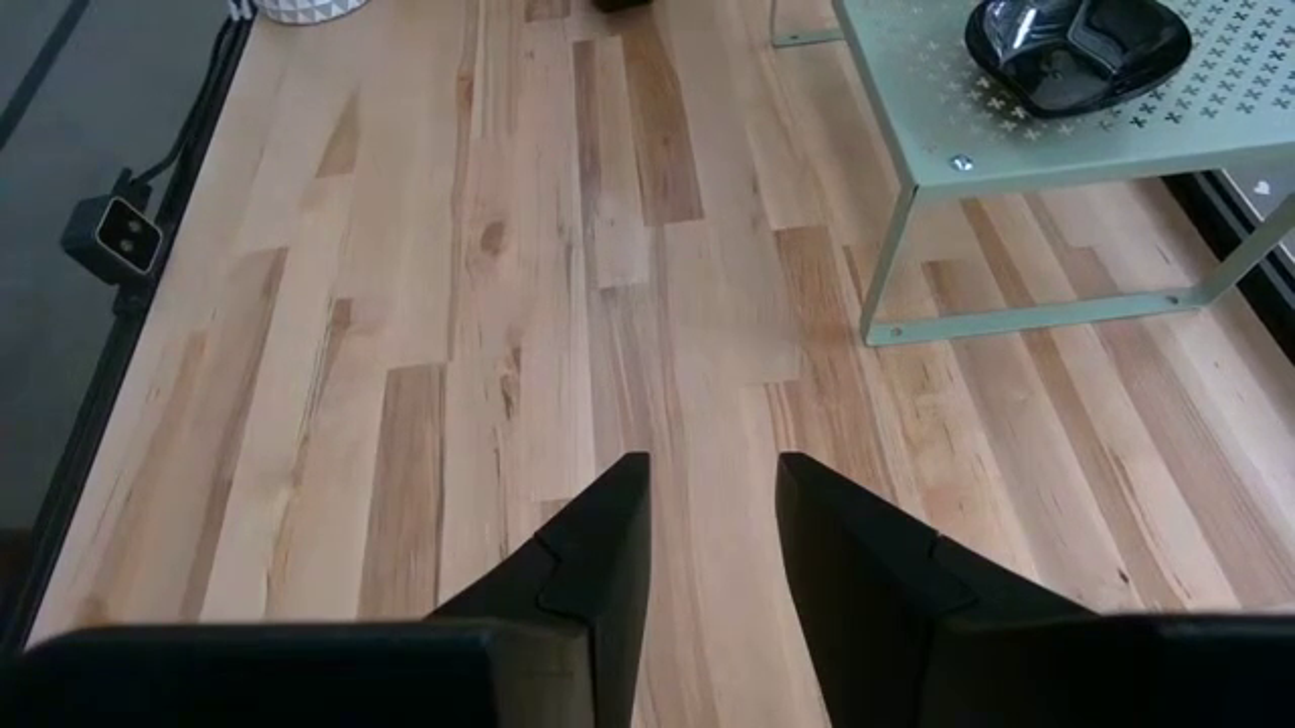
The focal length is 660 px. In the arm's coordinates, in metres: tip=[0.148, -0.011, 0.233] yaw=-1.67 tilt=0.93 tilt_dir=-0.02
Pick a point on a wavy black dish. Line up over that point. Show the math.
Wavy black dish: pixel (1081, 53)
Where the gripper would land: (733, 673)
Error right in the image ≈ 0.166 m
Error up in the image ≈ 0.229 m
Image right, in the arm's axes = (cos(yaw), sin(yaw)) = (cos(-1.67), sin(-1.67)) = (-0.099, -0.995)
Image up, in the arm's axes = (-sin(yaw), cos(yaw)) = (0.995, -0.099)
Move = error right * image right + error up * image up = 0.166 * (-0.099, -0.995) + 0.229 * (0.995, -0.099) = (0.211, -0.188) m
Goal = tip + move = (0.148, -0.011) + (0.211, -0.188) = (0.359, -0.199) m
Distance to move = sqrt(0.211^2 + (-0.188)^2) = 0.283 m
Lined up already (within 0.02 m)? 0.283 >= 0.02, so no
